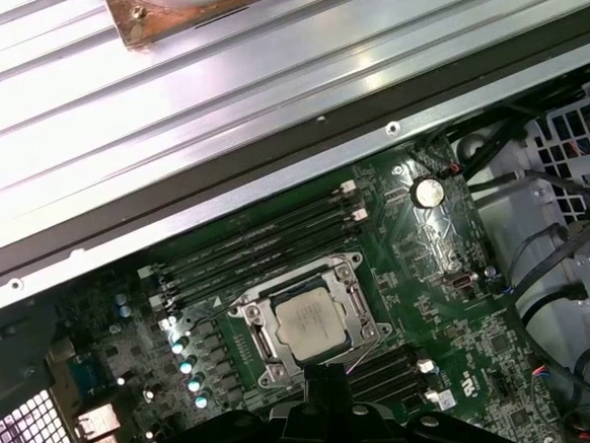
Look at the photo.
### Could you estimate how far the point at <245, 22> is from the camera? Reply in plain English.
It's about 30.6 centimetres away.

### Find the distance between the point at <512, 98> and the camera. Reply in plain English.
Looks like 14.7 centimetres.

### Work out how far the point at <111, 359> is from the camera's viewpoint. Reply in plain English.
It's about 28.3 centimetres away.

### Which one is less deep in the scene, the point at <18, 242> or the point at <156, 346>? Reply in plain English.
The point at <18, 242> is the nearer one.

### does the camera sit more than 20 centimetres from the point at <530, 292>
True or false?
True

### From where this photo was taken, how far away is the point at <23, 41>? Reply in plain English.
That's 29.9 centimetres.

